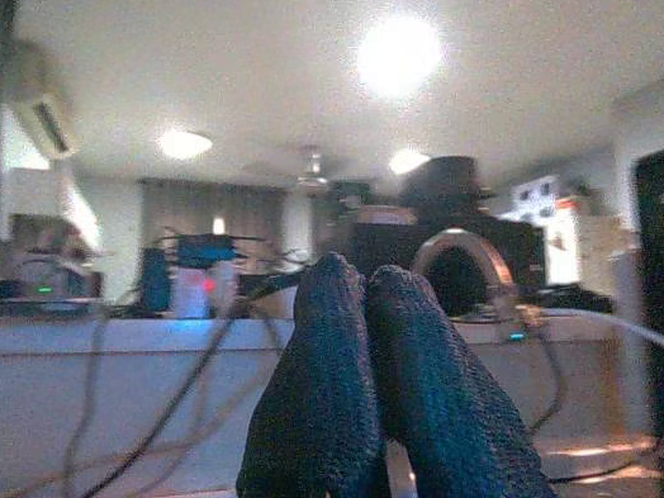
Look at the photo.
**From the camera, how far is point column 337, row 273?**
8.7 cm.

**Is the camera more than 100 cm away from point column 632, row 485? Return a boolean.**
False

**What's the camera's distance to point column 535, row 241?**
82.1 cm.

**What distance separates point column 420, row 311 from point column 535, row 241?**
80.8 cm.

